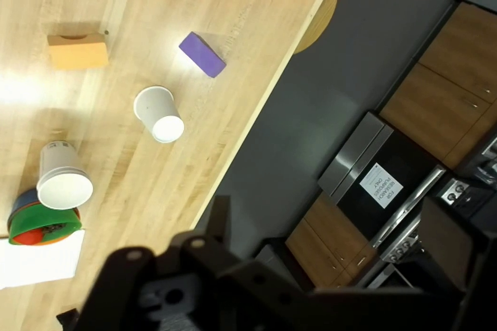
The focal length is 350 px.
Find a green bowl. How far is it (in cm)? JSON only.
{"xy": [37, 220], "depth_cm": 62.9}
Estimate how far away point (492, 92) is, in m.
2.074
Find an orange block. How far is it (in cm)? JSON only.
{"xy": [77, 51], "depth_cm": 51.4}
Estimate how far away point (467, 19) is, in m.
2.263
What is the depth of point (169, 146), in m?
0.761
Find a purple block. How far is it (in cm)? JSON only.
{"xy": [201, 55], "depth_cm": 63.2}
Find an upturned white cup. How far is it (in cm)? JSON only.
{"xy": [153, 106], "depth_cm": 62.0}
